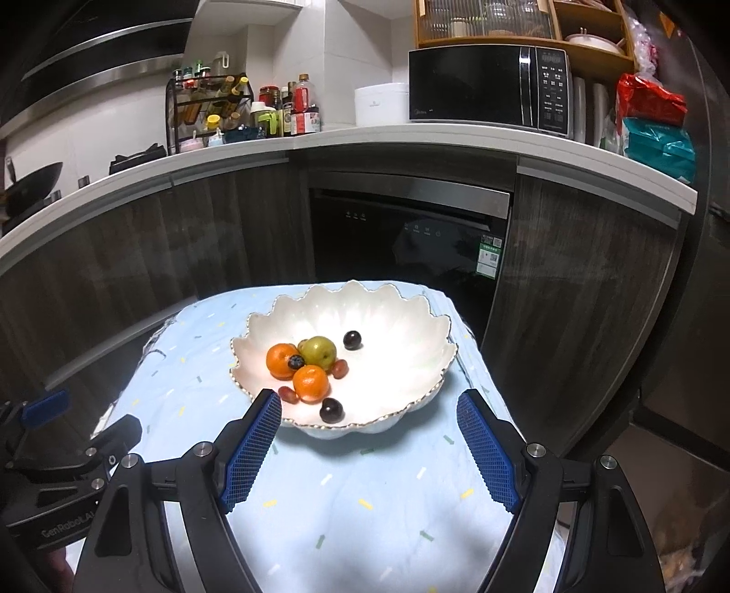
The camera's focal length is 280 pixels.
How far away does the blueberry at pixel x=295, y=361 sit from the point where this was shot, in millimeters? 341 millimeters.
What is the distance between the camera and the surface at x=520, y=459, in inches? 3 inches.
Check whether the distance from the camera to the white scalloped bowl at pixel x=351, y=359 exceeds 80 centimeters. No.
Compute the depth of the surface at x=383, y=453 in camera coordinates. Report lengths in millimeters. 270 millimeters.
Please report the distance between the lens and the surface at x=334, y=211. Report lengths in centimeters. 74 centimeters.
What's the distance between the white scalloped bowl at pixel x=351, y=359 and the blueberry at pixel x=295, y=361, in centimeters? 9 centimeters.
